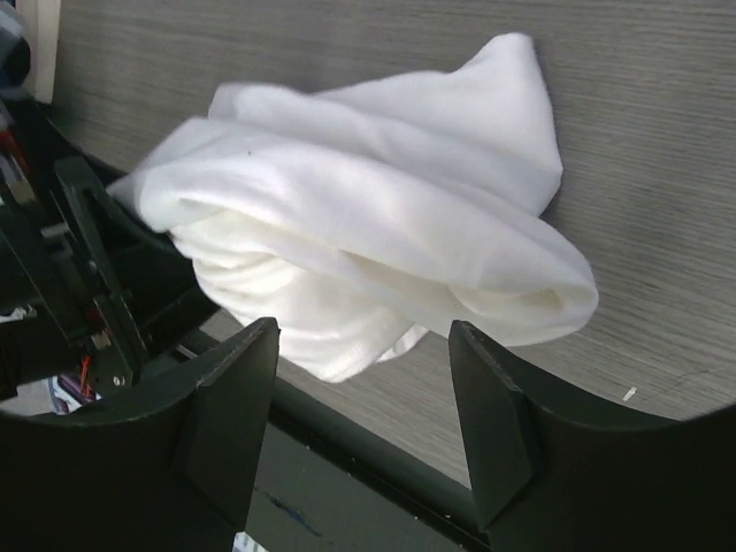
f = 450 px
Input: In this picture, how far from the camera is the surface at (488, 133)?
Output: It's about 23.5 cm away.
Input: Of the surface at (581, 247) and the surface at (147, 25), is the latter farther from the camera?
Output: yes
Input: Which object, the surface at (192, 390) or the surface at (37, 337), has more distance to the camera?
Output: I'd go with the surface at (37, 337).
